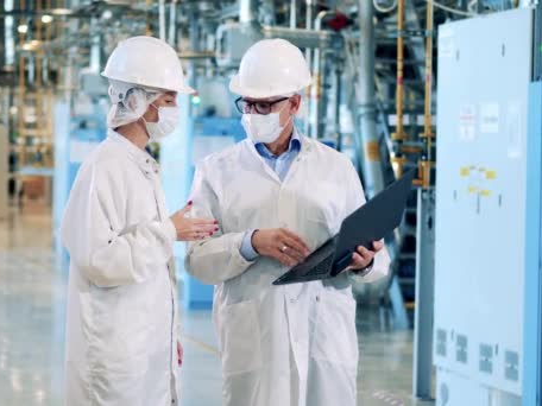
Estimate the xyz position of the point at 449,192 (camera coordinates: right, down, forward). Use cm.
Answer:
(98, -6, 674)

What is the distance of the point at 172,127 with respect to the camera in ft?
13.3

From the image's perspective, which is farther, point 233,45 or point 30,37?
point 30,37

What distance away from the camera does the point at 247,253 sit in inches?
157

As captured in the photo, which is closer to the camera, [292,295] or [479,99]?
[292,295]

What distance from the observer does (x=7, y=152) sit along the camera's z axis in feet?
81.8

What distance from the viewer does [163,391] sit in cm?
392

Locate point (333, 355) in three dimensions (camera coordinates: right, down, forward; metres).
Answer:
(0.21, 0.51, 4.08)

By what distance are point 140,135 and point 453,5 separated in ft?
21.9

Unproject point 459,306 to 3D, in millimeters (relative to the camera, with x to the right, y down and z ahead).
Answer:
(1014, 560, 6626)

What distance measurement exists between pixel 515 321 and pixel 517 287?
17 centimetres

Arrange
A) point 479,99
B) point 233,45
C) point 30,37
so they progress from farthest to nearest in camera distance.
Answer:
point 30,37, point 233,45, point 479,99

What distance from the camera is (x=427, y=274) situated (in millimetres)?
7692

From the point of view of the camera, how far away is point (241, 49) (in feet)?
34.0

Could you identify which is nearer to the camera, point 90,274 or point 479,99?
point 90,274

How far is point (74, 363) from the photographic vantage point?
3874 millimetres

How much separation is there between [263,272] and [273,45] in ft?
2.57

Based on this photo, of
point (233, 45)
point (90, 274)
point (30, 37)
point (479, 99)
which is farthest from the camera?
point (30, 37)

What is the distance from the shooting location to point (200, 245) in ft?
13.5

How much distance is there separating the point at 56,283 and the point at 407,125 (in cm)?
493

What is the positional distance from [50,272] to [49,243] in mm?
4138

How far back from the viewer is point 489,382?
6342 millimetres

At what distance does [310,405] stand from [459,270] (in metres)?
2.65
